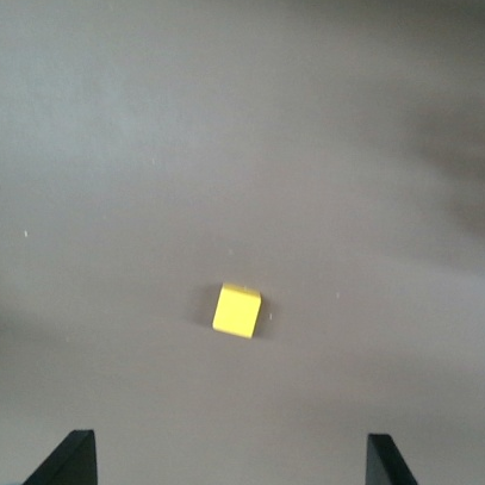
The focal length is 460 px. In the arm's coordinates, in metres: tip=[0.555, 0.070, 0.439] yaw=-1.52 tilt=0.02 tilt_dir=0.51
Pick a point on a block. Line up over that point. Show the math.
Block: pixel (238, 309)
Going straight down, the gripper lands at: (257, 291)
Gap right in the image ≈ -0.022 m
Gap up in the image ≈ -0.018 m
Image right, in the arm's axes = (cos(yaw), sin(yaw)) = (cos(-1.52), sin(-1.52)) = (0.051, -0.999)
Image up, in the arm's axes = (-sin(yaw), cos(yaw)) = (0.999, 0.051)
Move = gap right * image right + gap up * image up = -0.022 * (0.051, -0.999) + (-0.018) * (0.999, 0.051) = (-0.019, 0.021) m
Goal = tip + move = (0.555, 0.070) + (-0.019, 0.021) = (0.536, 0.091) m
Distance to move = sqrt((-0.019)^2 + 0.021^2) = 0.028 m
Lined up before the move (within 0.02 m)? 0.028 >= 0.02, so no
